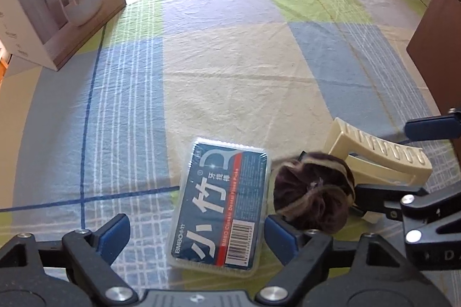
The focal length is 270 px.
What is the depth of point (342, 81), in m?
0.224
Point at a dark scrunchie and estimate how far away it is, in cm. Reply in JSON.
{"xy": [312, 197], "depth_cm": 13.8}
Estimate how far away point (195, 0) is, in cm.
29.1
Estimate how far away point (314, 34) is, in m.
0.255
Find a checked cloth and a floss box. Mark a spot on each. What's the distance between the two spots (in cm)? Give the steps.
Checked cloth: at (237, 78), depth ≈ 23.0 cm
Floss box: at (220, 212), depth ≈ 15.1 cm
Offset in the image plane ≈ 10.5 cm
Depth offset = 23.0 - 15.1 = 7.9 cm
Distance = √(offset in the image plane² + depth offset²) = √(10.5² + 7.9²) = 13.1 cm
